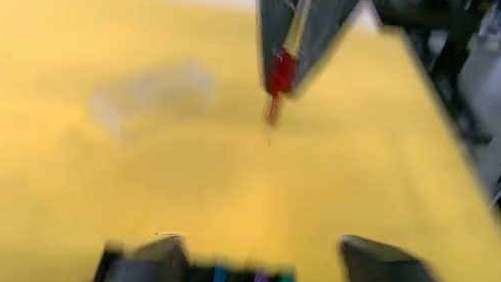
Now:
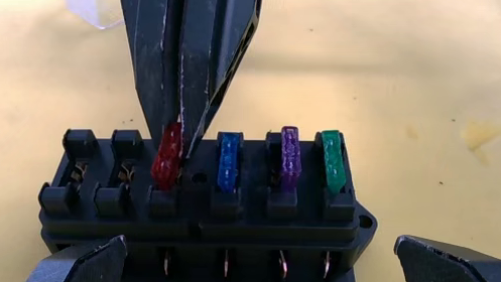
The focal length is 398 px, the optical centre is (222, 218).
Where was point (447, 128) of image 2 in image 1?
out of view
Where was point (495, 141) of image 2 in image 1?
out of view
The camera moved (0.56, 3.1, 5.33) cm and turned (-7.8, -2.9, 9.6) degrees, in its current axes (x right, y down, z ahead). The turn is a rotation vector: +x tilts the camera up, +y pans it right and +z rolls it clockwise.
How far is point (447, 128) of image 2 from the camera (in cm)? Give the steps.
Match in image 1: out of view, so can't triangulate
Depth ≈ 17.8 cm
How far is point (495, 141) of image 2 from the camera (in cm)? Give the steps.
Match in image 1: out of view, so can't triangulate
Depth ≈ 17.3 cm
